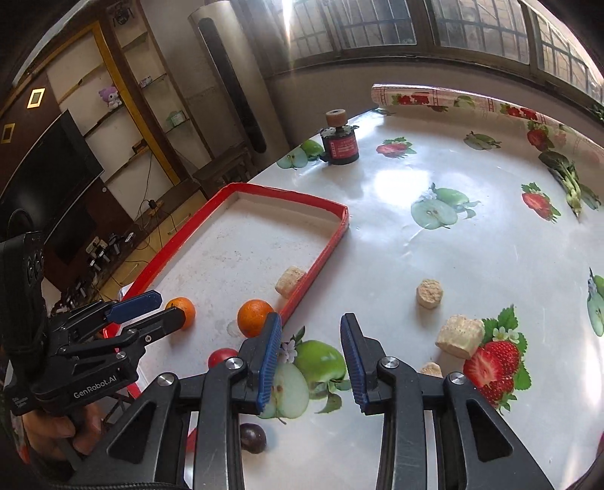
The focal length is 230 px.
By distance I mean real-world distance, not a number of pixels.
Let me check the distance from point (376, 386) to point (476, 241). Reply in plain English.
My estimate is 0.221 m.
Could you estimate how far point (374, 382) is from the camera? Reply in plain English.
That's 0.072 m.
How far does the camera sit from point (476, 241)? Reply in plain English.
Approximately 0.207 m.
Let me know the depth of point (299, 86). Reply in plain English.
Somewhere near 1.492 m.
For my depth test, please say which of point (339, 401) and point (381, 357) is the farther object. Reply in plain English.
It's point (339, 401).
